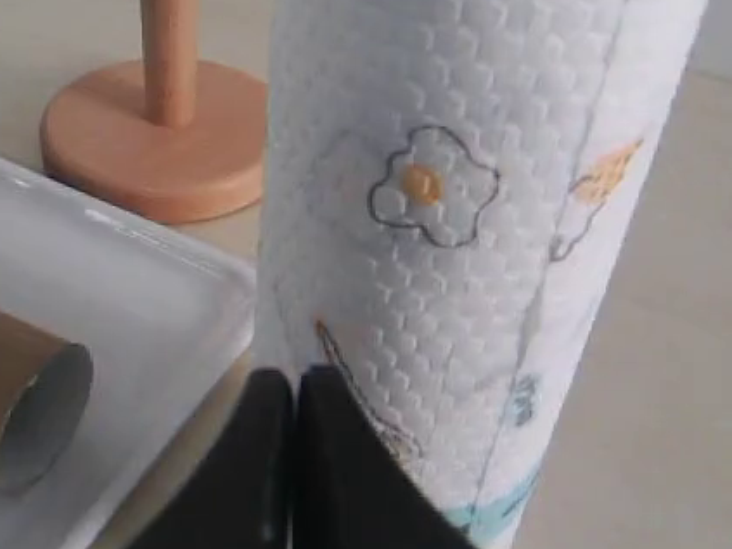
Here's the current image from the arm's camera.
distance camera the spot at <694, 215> Around 45.8 cm
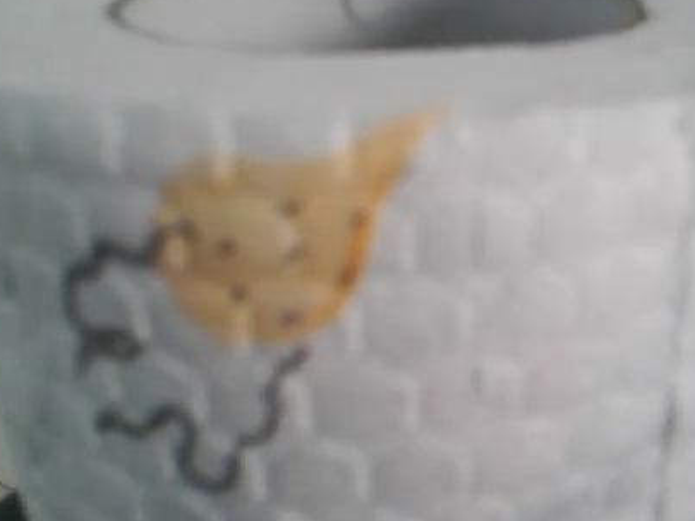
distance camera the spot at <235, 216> Around 5.3 cm
